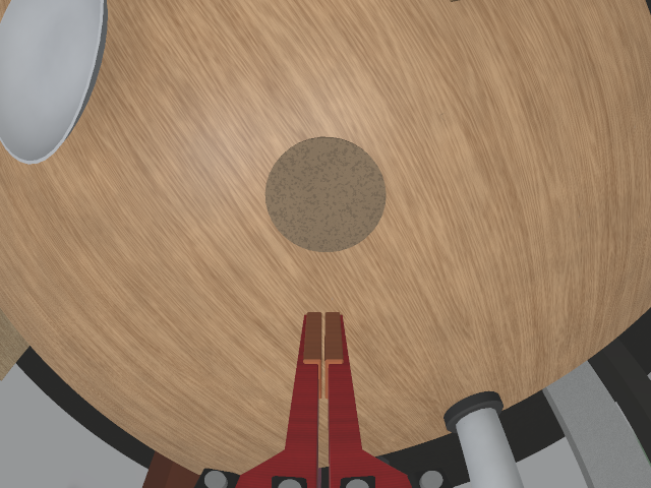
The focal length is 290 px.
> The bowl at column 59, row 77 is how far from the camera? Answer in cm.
The distance from the camera to the bowl at column 59, row 77 is 14.6 cm.
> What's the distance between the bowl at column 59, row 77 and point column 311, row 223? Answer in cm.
The actual distance between the bowl at column 59, row 77 and point column 311, row 223 is close to 26.8 cm.
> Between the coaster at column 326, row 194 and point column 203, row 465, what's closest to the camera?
Of the coaster at column 326, row 194 and point column 203, row 465, the camera is closer to the coaster at column 326, row 194.
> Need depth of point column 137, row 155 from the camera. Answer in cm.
Seen from the camera, point column 137, row 155 lies at a depth of 18.7 cm.
